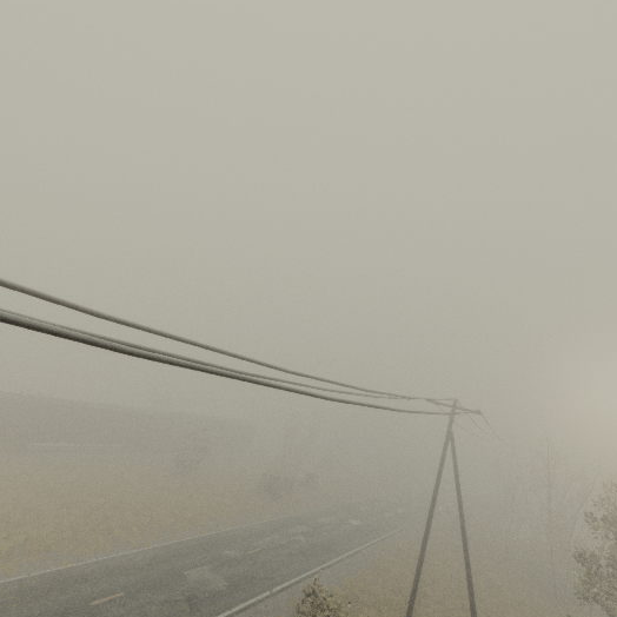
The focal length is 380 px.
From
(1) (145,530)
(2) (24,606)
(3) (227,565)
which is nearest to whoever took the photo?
(2) (24,606)

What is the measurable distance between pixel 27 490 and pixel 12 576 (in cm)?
1147

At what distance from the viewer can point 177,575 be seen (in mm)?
18504

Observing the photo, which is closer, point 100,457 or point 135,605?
point 135,605

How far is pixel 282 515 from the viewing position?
33.1m

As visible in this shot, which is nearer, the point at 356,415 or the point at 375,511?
the point at 375,511

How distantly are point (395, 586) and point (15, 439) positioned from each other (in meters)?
33.2

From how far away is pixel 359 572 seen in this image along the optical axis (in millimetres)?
23946

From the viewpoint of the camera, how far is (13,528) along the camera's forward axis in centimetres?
2011

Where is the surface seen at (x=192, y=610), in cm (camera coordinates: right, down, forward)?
(-526, 1377, 1597)

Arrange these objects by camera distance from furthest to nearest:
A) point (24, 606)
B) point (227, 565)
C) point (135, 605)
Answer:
1. point (227, 565)
2. point (135, 605)
3. point (24, 606)

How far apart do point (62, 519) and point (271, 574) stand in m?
13.5

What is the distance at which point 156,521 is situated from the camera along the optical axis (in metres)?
25.5

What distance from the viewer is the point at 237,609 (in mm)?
16923

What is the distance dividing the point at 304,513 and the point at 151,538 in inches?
630

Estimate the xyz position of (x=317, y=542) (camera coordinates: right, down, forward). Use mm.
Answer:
(649, 18102, 27613)

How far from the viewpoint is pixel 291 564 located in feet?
75.0

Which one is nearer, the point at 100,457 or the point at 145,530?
the point at 145,530
